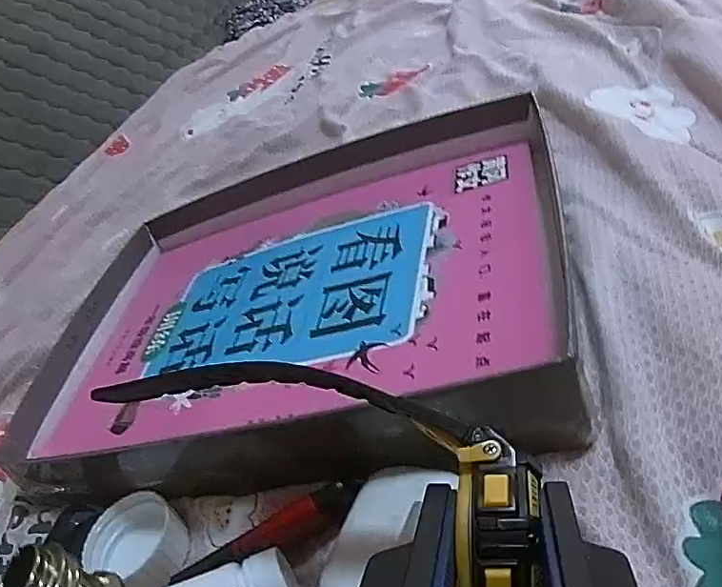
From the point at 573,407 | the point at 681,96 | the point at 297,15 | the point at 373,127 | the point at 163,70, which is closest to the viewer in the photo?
the point at 573,407

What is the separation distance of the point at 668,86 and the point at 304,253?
28.2 centimetres

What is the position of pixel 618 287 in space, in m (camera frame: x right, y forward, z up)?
(0.100, 0.213, 0.004)

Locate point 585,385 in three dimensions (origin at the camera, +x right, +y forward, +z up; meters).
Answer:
(0.070, 0.172, -0.029)

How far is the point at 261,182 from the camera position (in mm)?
402

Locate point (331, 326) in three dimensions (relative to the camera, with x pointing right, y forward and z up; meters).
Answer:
(-0.014, 0.273, -0.015)

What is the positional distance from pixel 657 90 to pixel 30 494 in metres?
0.48

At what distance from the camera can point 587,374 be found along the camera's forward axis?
0.19m

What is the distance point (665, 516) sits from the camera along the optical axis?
142mm

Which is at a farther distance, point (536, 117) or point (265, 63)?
point (265, 63)

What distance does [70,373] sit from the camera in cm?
34.2

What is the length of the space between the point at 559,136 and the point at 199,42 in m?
1.24

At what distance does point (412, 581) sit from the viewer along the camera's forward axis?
8.5cm

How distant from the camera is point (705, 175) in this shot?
0.836 feet

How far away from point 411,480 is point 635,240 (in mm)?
141

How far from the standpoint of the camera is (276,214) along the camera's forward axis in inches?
15.99

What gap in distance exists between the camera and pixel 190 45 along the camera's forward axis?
128.8 centimetres

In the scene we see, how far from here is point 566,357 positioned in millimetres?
157

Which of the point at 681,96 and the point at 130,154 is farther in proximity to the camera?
the point at 130,154

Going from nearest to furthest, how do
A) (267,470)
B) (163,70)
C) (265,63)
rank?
1. (267,470)
2. (265,63)
3. (163,70)

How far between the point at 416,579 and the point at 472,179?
0.895ft

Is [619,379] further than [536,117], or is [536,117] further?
[536,117]

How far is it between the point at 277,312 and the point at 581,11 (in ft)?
1.60
